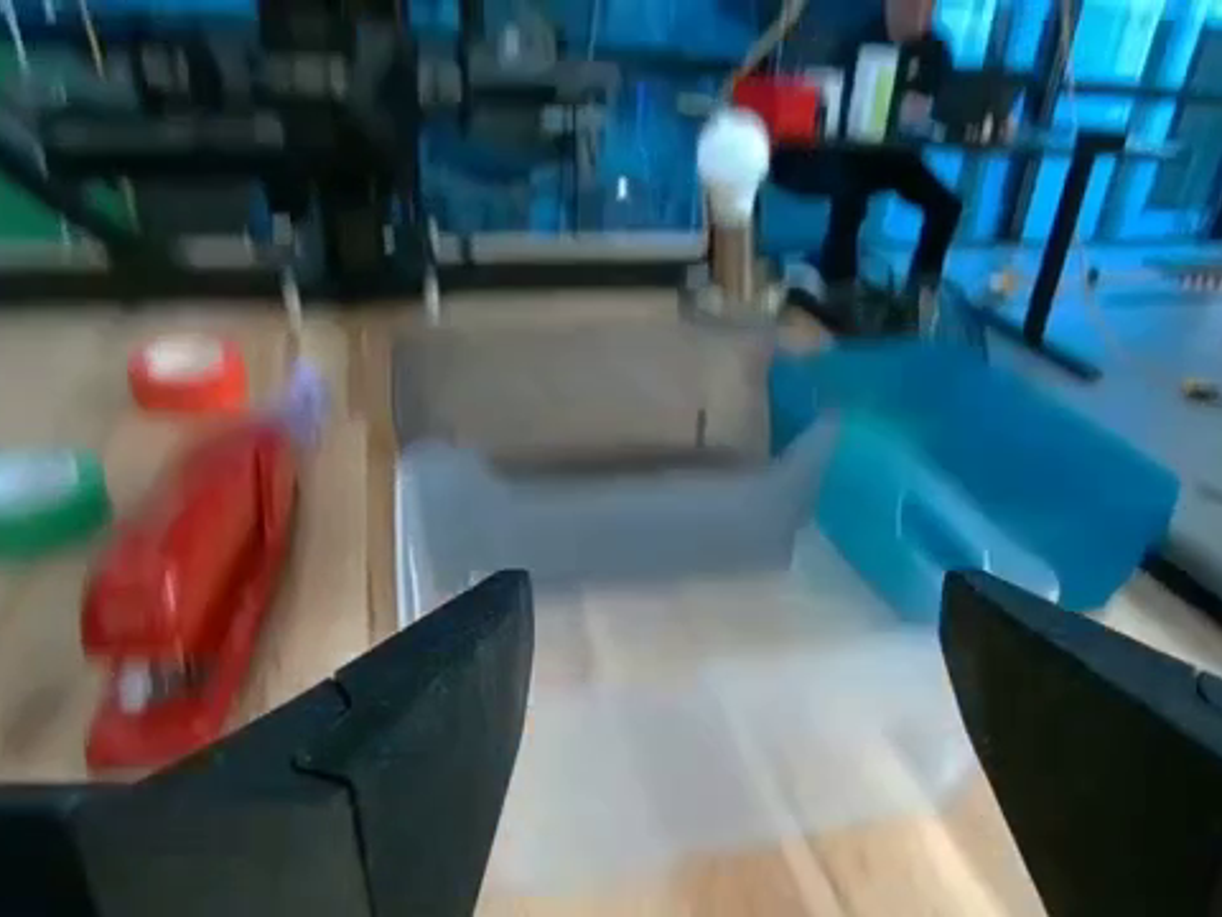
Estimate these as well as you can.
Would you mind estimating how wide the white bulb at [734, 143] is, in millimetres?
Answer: 55 mm
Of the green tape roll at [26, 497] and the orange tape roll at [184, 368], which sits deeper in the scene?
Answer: the orange tape roll
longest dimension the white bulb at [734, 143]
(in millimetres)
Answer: 91 mm
